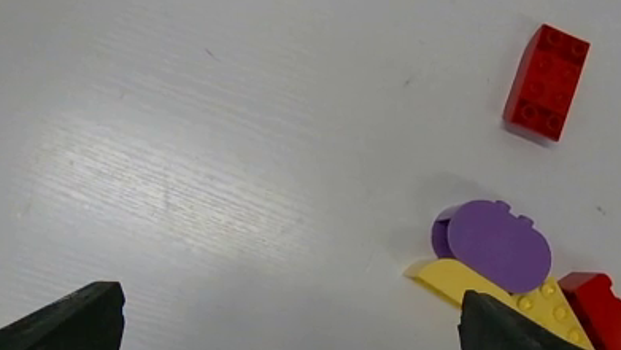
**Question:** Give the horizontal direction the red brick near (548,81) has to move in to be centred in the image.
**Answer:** Left

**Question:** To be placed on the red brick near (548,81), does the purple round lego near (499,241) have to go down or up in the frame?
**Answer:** Up

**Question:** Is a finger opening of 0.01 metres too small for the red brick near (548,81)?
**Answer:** Yes

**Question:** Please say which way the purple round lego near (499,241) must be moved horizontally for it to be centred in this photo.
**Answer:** Left

